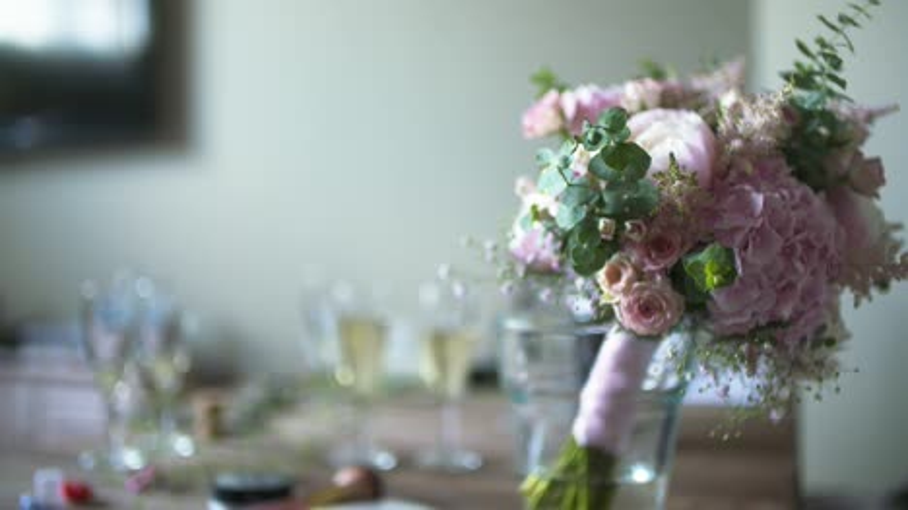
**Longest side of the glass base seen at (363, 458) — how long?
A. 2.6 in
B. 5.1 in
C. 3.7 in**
A

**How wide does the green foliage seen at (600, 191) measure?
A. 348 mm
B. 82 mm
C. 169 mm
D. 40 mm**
B

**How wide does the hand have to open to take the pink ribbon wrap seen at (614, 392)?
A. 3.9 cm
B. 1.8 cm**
A

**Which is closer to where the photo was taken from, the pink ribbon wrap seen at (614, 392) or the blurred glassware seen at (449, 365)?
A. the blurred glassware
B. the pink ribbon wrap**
B

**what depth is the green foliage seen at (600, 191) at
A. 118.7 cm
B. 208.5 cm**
A

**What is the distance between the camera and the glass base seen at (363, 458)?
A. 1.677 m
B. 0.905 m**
A

